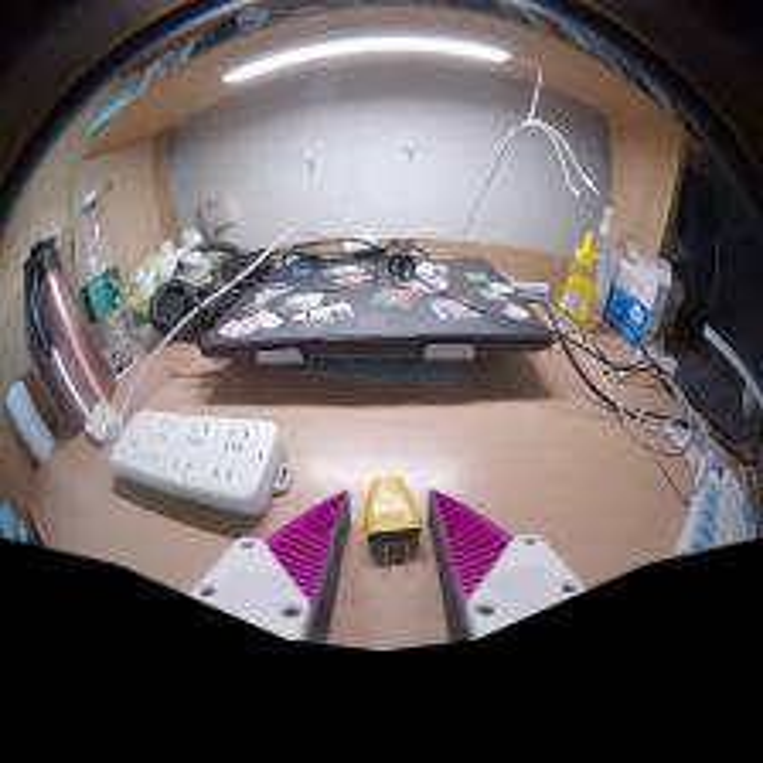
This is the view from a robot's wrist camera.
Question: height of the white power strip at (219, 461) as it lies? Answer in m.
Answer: 0.031

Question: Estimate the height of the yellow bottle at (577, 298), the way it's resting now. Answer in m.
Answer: 0.134

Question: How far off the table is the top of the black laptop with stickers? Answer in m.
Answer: 0.062

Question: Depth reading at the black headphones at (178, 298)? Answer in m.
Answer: 0.400

